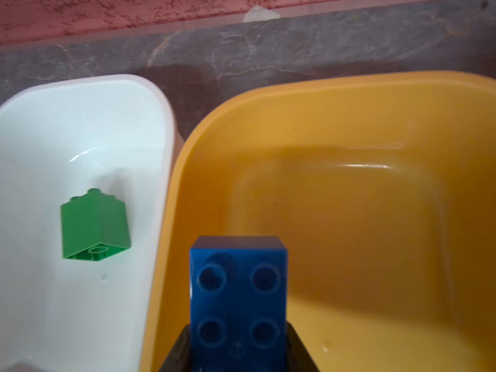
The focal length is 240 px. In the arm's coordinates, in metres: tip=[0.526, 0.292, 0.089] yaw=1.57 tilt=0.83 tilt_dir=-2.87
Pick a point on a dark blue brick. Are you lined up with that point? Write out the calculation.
Dark blue brick: at (238, 284)
Spot straight below the gripper: (231, 339)
Error right in the image ≈ 0.010 m
Error up in the image ≈ 0.020 m
Image right, in the arm's axes = (cos(yaw), sin(yaw)) = (cos(1.57), sin(1.57)) = (0.001, 1.000)
Image up, in the arm's axes = (-sin(yaw), cos(yaw)) = (-1.000, 0.001)
Move = error right × image right + error up × image up = 0.010 × (0.001, 1.000) + 0.020 × (-1.000, 0.001) = (-0.020, 0.010) m
Target = tip + move = (0.526, 0.292) + (-0.020, 0.010) = (0.506, 0.302) m
Length of the move = √((-0.020)² + 0.010²) = 0.022 m
Lined up (within 0.02 m)? 0.022 ≥ 0.02, so no
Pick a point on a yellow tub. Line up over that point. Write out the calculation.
Yellow tub: at (414, 236)
Spot straight below the gripper: (231, 339)
Error right in the image ≈ 0.095 m
Error up in the image ≈ 0.045 m
Image right, in the arm's axes = (cos(yaw), sin(yaw)) = (cos(1.57), sin(1.57)) = (0.001, 1.000)
Image up, in the arm's axes = (-sin(yaw), cos(yaw)) = (-1.000, 0.001)
Move = error right × image right + error up × image up = 0.095 × (0.001, 1.000) + 0.045 × (-1.000, 0.001) = (-0.045, 0.095) m
Target = tip + move = (0.526, 0.292) + (-0.045, 0.095) = (0.481, 0.387) m
Length of the move = √((-0.045)² + 0.095²) = 0.105 m
Already lined up (within 0.02 m)? 0.105 ≥ 0.02, so no
